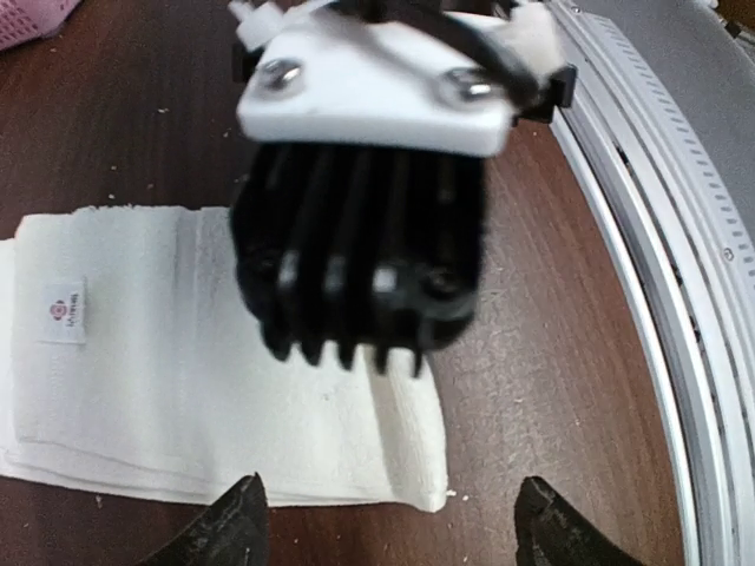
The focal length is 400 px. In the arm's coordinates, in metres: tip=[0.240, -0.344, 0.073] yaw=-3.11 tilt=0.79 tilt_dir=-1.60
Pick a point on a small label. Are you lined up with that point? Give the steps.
Small label: pixel (61, 297)
Spot straight below the gripper: (382, 478)
Gap right in the picture ≈ -0.168 m
Gap up in the picture ≈ 0.070 m
Picture right, in the arm's axes = (cos(yaw), sin(yaw)) = (cos(-3.11), sin(-3.11)) = (-1.000, -0.032)
Picture up, in the arm's axes = (-sin(yaw), cos(yaw)) = (0.032, -1.000)
Move = gap right × picture right + gap up × picture up = -0.168 × (-1.000, -0.032) + 0.070 × (0.032, -1.000) = (0.170, -0.065) m
Target = tip + move = (0.240, -0.344) + (0.170, -0.065) = (0.410, -0.409) m
Distance to move = √(0.170² + (-0.065)²) = 0.182 m
Lined up (within 0.02 m)? 0.182 ≥ 0.02, so no
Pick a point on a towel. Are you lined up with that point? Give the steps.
Towel: pixel (150, 394)
Spot straight below the gripper: (382, 478)
Gap right in the picture ≈ -0.102 m
Gap up in the picture ≈ 0.028 m
Picture right, in the arm's axes = (cos(yaw), sin(yaw)) = (cos(-3.11), sin(-3.11)) = (-1.000, -0.032)
Picture up, in the arm's axes = (-sin(yaw), cos(yaw)) = (0.032, -1.000)
Move = gap right × picture right + gap up × picture up = -0.102 × (-1.000, -0.032) + 0.028 × (0.032, -1.000) = (0.103, -0.025) m
Target = tip + move = (0.240, -0.344) + (0.103, -0.025) = (0.343, -0.369) m
Distance to move = √(0.103² + (-0.025)²) = 0.106 m
Lined up (within 0.02 m)? 0.106 ≥ 0.02, so no
